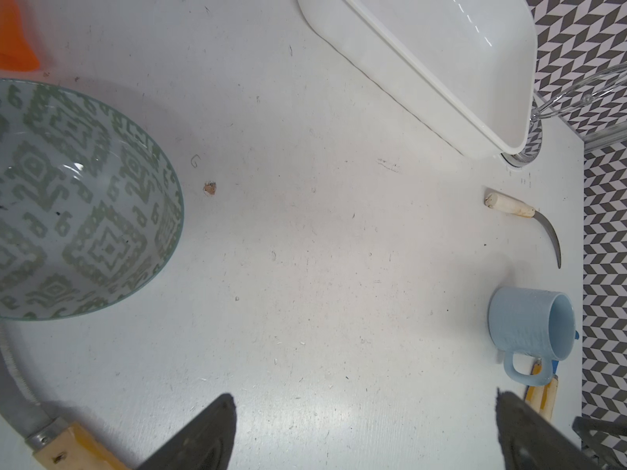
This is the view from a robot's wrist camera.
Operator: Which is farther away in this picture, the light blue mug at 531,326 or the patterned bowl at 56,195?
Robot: The light blue mug
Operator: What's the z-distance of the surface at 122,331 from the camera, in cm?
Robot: 21.4 centimeters
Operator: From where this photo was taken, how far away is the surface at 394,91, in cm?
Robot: 33.3 centimeters
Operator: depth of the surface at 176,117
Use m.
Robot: 0.245 meters
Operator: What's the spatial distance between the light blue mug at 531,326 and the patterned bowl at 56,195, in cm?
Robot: 51.4 centimeters
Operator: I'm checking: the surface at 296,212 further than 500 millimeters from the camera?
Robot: No
